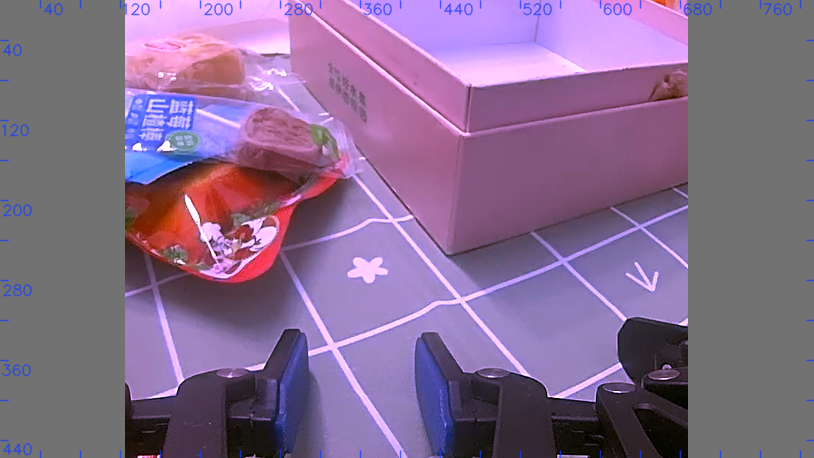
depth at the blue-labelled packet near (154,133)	21 cm.
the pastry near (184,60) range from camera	27 cm.
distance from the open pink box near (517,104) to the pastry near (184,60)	18 cm.
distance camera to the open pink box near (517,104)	19 cm.
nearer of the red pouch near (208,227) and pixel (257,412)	Pixel (257,412).
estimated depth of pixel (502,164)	20 cm.
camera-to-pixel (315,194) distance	21 cm.
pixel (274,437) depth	10 cm.
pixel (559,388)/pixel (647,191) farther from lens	Pixel (647,191).
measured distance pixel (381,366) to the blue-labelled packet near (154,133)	12 cm.
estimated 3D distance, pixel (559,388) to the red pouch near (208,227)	13 cm.
